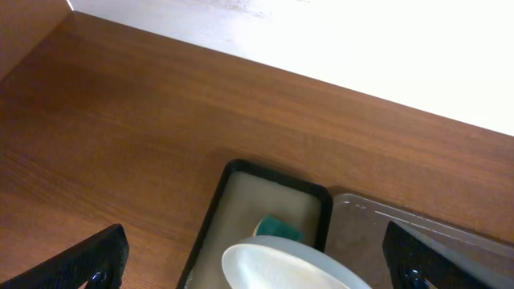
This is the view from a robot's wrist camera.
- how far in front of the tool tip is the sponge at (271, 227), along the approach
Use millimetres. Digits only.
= 238
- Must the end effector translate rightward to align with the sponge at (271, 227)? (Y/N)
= Y
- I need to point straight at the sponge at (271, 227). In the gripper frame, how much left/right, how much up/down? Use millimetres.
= 22 to the right, then 223 down
